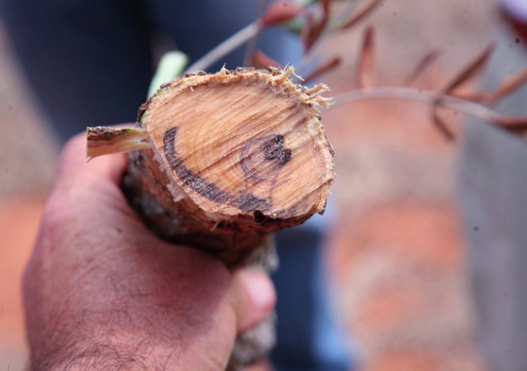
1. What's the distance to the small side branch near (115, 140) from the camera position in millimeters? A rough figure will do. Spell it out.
Two hundred eighty-one millimetres
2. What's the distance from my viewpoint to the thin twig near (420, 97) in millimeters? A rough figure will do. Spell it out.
Three hundred ninety-six millimetres
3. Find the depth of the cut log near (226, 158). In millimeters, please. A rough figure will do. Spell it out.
Two hundred seventy-nine millimetres
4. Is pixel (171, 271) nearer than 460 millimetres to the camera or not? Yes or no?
Yes
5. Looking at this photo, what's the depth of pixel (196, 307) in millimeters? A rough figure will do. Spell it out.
Three hundred eleven millimetres
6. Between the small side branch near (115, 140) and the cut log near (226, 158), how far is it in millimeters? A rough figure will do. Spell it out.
Forty-one millimetres
